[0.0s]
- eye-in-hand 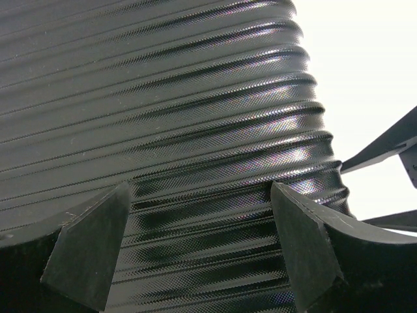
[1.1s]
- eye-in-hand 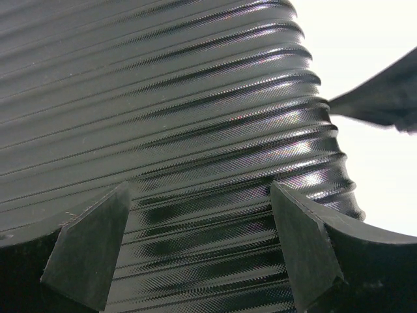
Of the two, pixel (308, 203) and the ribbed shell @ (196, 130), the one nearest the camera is pixel (308, 203).
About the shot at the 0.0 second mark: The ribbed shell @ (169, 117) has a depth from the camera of 170 mm.
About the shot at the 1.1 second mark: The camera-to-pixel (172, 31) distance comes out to 188 mm.
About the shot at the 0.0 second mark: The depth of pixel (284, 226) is 124 mm.
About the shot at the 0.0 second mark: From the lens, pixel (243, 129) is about 162 mm away.
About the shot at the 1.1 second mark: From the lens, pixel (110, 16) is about 199 mm away.
